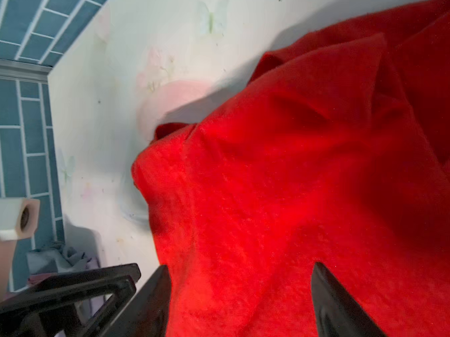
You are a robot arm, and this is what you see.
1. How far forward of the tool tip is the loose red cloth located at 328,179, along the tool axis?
~42 millimetres.
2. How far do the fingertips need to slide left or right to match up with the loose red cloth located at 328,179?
Right by 52 millimetres.
